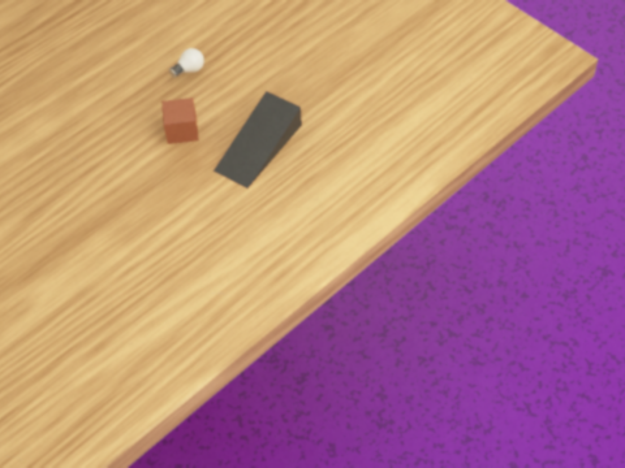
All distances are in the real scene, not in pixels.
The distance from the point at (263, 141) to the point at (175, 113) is 0.091 meters.
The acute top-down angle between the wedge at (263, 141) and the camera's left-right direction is 57 degrees.
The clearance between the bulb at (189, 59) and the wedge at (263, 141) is 0.087 meters.
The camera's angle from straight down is 36 degrees.
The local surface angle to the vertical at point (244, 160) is 74 degrees.
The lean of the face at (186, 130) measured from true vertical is 0 degrees.
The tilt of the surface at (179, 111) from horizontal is 0 degrees.
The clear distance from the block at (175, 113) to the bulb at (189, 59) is 0.050 meters.
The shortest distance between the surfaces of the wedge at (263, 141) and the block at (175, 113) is 0.034 meters.
